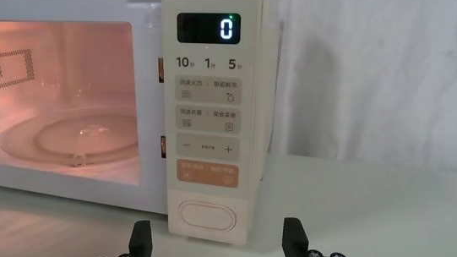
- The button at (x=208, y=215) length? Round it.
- 6 cm
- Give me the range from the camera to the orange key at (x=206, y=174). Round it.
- 31 cm
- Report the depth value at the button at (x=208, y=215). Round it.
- 33 cm
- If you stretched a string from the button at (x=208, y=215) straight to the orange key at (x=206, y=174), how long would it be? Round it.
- 4 cm
